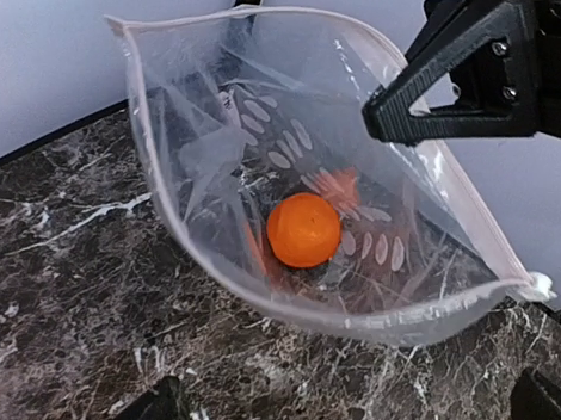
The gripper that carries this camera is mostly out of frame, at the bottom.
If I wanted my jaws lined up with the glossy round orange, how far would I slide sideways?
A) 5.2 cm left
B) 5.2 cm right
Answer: A
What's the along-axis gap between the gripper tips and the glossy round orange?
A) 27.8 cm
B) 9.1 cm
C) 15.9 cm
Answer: A
